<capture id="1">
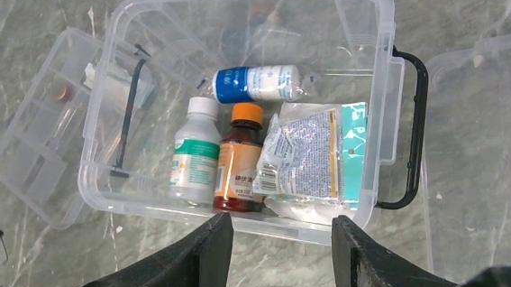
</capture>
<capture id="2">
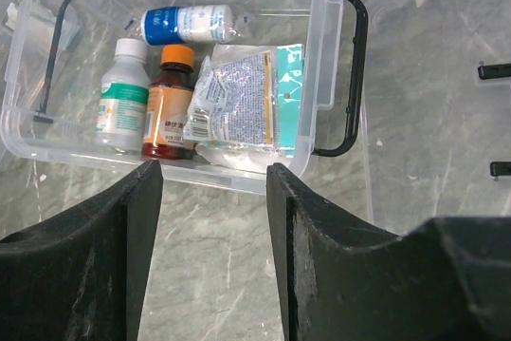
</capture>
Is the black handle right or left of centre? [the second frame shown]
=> right
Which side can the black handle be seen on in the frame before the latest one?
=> right
